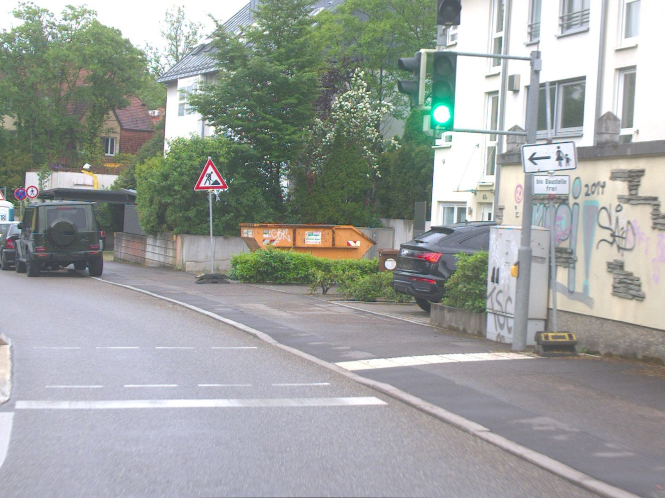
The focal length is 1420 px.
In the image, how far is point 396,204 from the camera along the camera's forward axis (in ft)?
145

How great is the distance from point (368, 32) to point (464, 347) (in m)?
34.2

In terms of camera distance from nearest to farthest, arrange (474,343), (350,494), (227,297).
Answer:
(350,494) → (474,343) → (227,297)

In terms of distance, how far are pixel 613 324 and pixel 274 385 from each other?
4.15 metres

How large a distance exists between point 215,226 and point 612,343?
26554 mm

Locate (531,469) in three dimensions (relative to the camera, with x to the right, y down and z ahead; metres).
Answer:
(1.27, 1.39, 9.10)

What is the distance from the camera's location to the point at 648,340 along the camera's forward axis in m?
14.6

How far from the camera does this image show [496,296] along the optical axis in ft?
65.4

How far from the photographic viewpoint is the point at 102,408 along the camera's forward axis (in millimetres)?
11776

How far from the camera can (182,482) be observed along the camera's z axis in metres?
8.48

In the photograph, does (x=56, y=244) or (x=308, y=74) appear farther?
(x=308, y=74)

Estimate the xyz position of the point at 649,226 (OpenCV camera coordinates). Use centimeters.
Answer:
(327, -23, 1472)

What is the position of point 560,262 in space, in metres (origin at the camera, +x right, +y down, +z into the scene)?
(2.71, 0.15, 16.99)

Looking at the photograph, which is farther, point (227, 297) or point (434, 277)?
point (227, 297)

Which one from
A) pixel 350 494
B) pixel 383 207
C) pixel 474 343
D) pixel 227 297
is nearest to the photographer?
pixel 350 494

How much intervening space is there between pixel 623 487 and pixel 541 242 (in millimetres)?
8077

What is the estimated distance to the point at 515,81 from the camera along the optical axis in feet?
116

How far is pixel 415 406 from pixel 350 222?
103 ft

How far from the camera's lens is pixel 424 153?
139ft

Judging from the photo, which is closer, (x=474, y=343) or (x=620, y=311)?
(x=620, y=311)

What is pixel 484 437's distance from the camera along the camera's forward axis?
1029 centimetres

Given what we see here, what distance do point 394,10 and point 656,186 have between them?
1561 inches

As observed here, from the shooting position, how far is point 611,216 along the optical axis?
15614 mm
